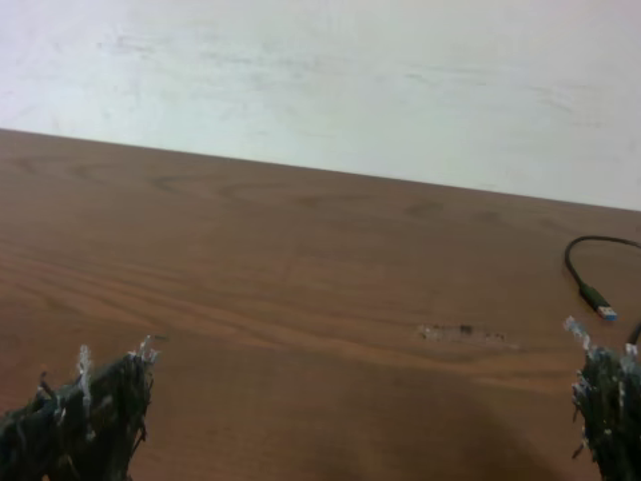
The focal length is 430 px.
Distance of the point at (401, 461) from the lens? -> 0.258 metres.
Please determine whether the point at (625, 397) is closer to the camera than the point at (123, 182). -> Yes.
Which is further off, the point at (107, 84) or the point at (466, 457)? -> The point at (107, 84).
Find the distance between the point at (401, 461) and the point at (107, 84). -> 0.633 metres.
